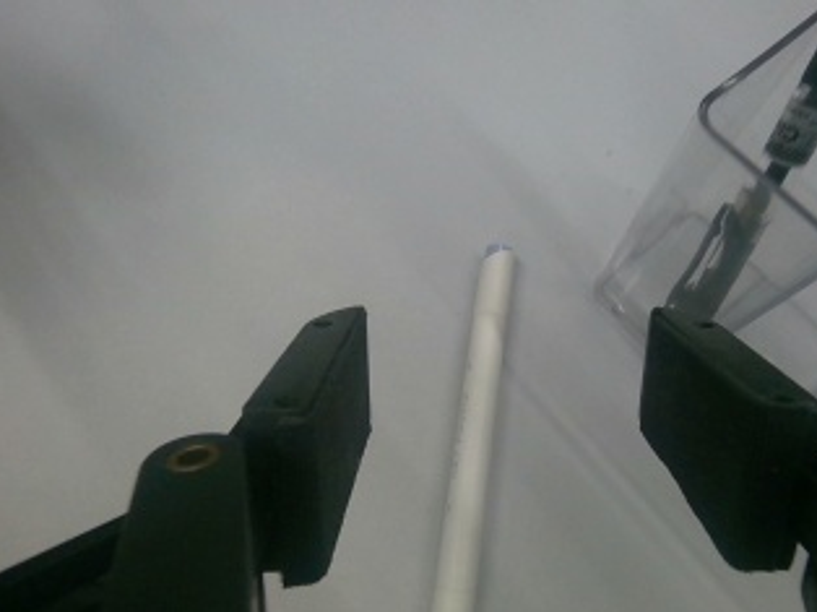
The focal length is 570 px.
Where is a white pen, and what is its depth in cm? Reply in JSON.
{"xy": [477, 431], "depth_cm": 19.0}
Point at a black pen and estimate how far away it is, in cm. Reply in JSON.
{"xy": [815, 89], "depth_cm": 14.1}
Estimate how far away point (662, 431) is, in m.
0.09
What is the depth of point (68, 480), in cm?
19.3
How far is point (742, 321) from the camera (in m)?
0.15
